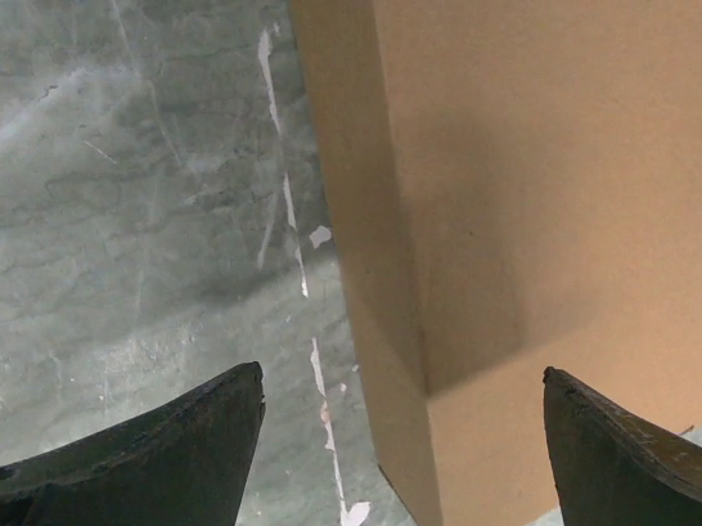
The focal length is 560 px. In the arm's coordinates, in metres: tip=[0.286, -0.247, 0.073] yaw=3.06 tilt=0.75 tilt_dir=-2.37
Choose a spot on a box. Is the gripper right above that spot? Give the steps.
Box: pixel (575, 142)
Where the gripper would land: (319, 311)
Offset right in the picture: about 0.049 m
Offset up in the picture: about 0.060 m
Picture right, in the arm's axes = (cos(yaw), sin(yaw)) = (cos(3.06), sin(3.06)) = (-0.997, 0.082)
Picture up, in the arm's axes = (-sin(yaw), cos(yaw)) = (-0.082, -0.997)
Move = offset right * picture right + offset up * picture up = 0.049 * (-0.997, 0.082) + 0.060 * (-0.082, -0.997) = (-0.054, -0.056) m
Target = tip + move = (0.286, -0.247) + (-0.054, -0.056) = (0.232, -0.303) m
Length of the move = sqrt((-0.054)^2 + (-0.056)^2) = 0.078 m
Lined up (within 0.02 m)? 0.078 >= 0.02, so no
